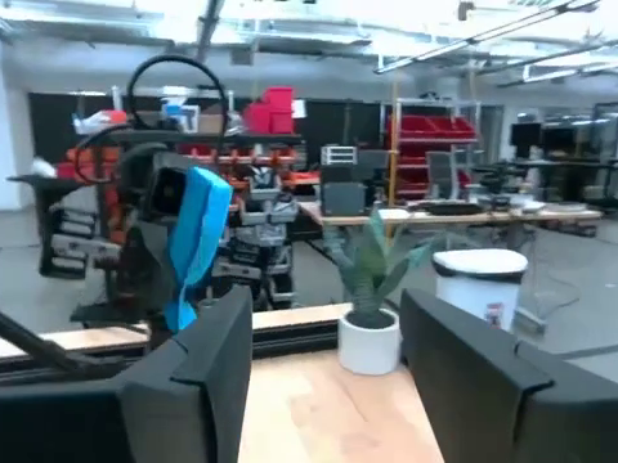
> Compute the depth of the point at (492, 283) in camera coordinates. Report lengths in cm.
I'd say 203.9 cm.
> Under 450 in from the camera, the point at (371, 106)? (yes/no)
Yes
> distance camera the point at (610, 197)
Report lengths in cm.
It's about 552.4 cm away.
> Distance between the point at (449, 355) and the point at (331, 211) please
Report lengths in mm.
It's about 2323 mm.
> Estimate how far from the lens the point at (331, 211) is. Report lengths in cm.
That's 239.9 cm.
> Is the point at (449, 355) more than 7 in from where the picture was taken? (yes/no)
No
